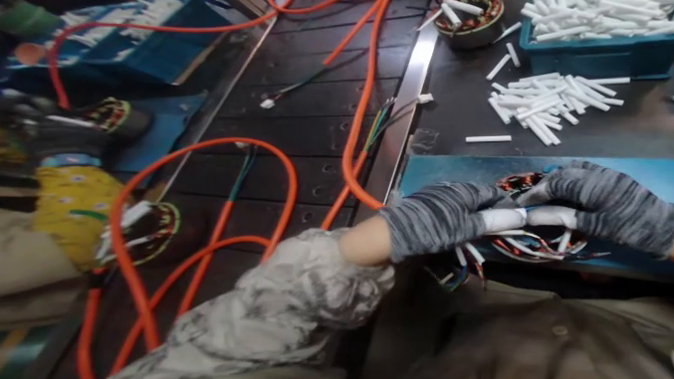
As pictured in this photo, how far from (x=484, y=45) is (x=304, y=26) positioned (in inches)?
19.58

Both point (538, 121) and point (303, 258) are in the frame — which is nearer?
point (303, 258)

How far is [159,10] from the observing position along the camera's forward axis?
941 millimetres

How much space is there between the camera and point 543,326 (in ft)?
0.995

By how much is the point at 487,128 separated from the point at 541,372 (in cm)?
35.0

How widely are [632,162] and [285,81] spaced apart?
27.09 inches

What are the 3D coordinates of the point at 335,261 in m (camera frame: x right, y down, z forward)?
(0.002, 0.066, 0.249)

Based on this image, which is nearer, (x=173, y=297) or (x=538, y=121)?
(x=538, y=121)

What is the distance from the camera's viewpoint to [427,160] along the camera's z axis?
43.2 centimetres

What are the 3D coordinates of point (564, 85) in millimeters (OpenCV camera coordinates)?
(282, -181, 324)

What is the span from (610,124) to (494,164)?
0.166 metres

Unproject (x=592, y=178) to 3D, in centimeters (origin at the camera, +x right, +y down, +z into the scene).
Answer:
(19.1, -0.7, 19.4)

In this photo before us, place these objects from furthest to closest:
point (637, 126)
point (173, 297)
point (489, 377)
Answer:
point (173, 297)
point (637, 126)
point (489, 377)

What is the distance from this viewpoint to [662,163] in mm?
238

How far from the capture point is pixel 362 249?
0.243m

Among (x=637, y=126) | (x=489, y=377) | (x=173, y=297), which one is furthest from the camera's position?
(x=173, y=297)

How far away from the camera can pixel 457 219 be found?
225mm

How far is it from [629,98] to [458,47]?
0.312 metres

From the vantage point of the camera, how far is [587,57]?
28.2cm

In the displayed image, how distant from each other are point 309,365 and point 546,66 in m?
0.496

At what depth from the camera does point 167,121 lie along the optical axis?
2.946 ft

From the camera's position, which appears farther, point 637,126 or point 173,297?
point 173,297

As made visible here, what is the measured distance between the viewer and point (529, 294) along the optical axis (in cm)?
42.2
